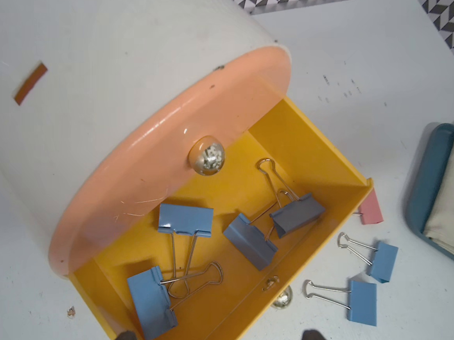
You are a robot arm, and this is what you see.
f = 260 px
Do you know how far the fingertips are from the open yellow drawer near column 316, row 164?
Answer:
About 203 mm.
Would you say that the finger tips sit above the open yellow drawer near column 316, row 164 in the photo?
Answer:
No.
